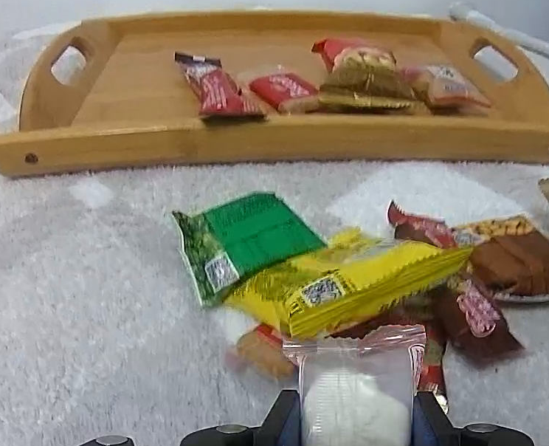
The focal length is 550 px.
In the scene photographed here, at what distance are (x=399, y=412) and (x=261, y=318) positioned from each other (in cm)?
10.3

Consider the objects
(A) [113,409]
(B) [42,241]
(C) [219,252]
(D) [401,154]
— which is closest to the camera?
(A) [113,409]

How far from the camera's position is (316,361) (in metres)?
0.139

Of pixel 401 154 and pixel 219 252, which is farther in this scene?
pixel 401 154

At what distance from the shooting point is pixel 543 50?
57.4 centimetres

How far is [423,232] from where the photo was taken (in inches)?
9.57

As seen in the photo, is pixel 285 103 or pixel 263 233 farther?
pixel 285 103

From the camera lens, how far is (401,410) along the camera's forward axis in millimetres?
127

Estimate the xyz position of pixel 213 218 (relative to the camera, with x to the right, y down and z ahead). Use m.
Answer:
(-0.027, -0.002, 0.246)

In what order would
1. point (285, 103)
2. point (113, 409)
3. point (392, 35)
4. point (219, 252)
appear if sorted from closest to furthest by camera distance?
point (113, 409)
point (219, 252)
point (285, 103)
point (392, 35)

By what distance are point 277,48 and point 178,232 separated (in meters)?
0.246

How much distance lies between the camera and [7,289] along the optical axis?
9.49 inches

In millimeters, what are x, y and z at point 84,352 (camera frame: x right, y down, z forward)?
(-80, 52, 216)

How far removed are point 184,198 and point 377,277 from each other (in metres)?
0.136

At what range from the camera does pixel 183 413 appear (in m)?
0.196

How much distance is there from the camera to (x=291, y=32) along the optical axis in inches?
19.58

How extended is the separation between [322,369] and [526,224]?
7.12 inches

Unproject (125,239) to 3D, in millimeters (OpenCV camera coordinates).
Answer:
(-74, 7, 266)

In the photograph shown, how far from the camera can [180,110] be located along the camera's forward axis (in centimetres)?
35.3

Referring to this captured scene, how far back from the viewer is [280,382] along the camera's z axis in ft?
0.680

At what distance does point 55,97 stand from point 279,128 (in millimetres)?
159

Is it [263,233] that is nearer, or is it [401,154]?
[263,233]

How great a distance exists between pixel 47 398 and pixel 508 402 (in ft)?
0.616
